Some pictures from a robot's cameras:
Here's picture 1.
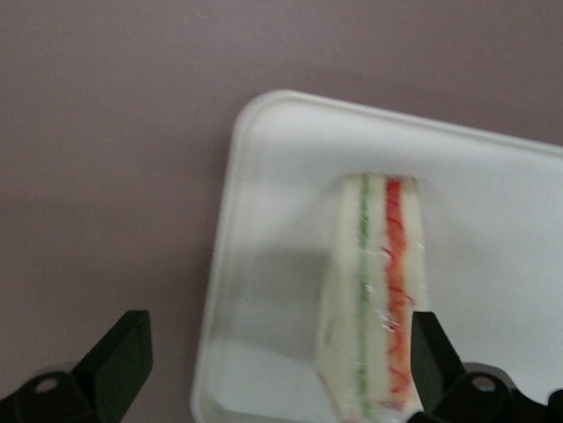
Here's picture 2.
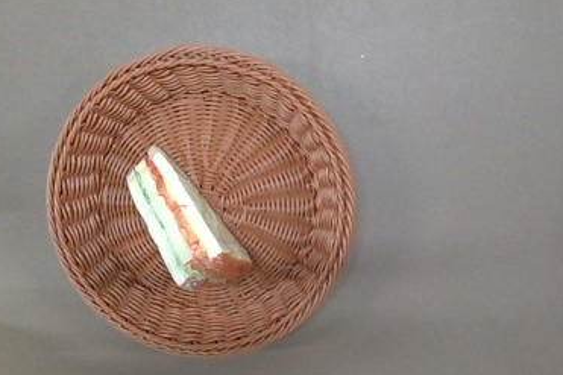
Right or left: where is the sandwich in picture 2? left
